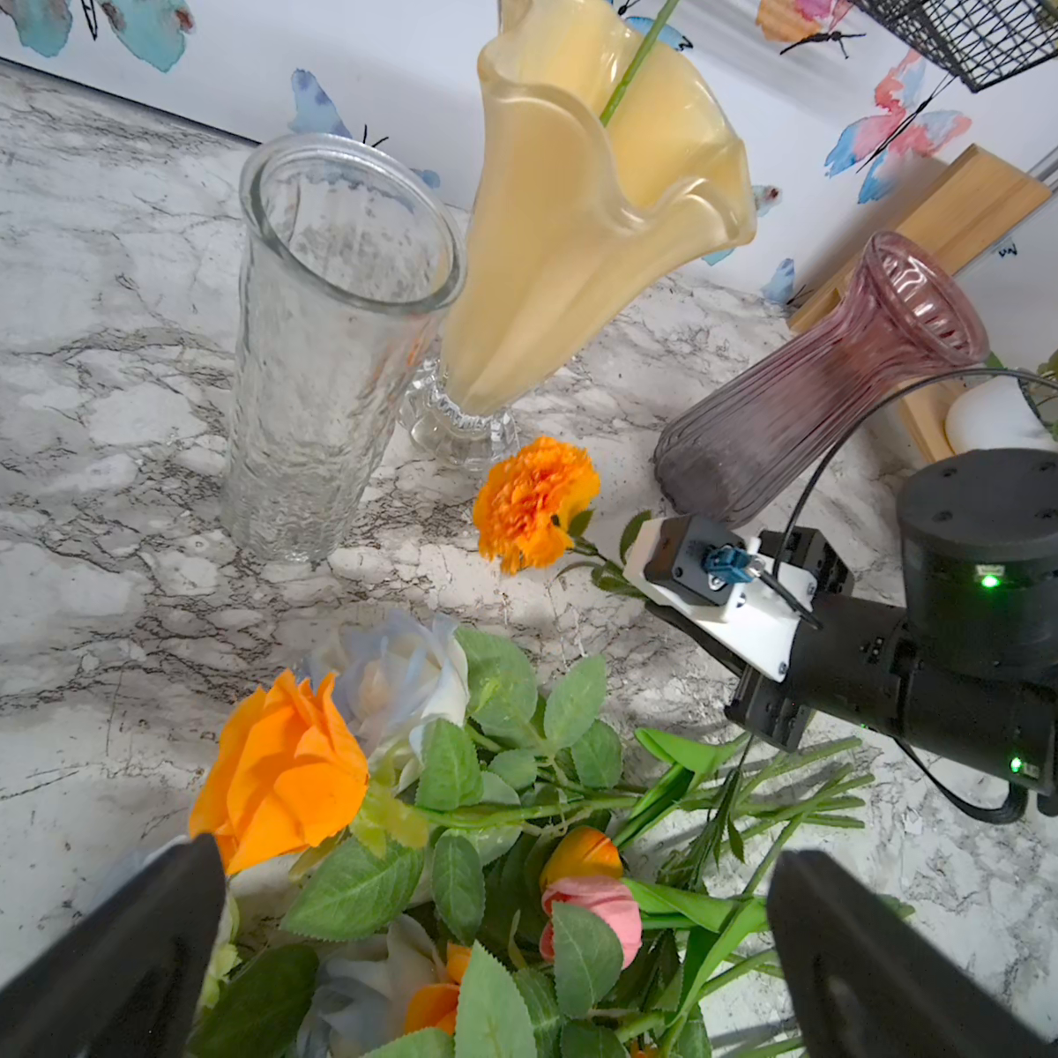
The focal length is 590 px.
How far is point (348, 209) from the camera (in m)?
0.23
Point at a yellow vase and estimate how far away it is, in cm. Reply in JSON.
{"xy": [600, 204], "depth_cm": 23.2}
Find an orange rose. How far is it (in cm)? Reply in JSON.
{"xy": [283, 795], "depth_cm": 20.3}
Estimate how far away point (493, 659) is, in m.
0.29
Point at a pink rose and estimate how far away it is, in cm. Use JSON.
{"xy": [618, 901], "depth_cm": 23.7}
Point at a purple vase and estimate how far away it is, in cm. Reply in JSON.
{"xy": [735, 450], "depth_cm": 43.1}
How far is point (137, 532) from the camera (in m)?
0.32
